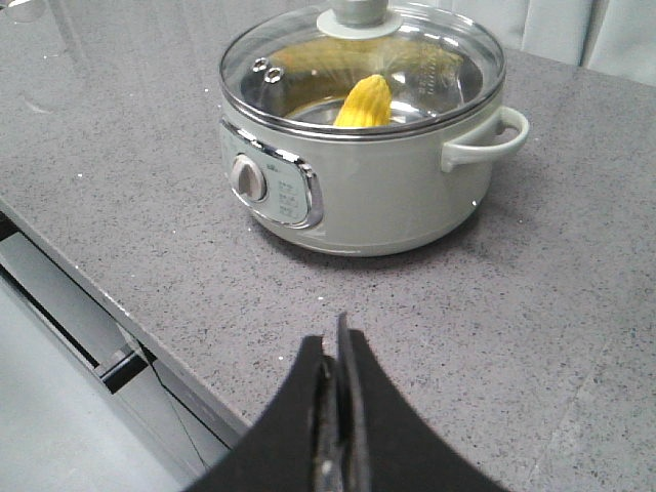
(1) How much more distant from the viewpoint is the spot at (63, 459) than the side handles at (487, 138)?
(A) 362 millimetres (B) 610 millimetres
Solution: (B) 610 millimetres
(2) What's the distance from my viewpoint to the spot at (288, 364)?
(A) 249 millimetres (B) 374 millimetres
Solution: (B) 374 millimetres
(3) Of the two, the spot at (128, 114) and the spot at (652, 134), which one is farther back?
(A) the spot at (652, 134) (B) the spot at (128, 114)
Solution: (B) the spot at (128, 114)
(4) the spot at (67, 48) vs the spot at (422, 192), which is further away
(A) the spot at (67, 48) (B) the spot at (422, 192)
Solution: (A) the spot at (67, 48)
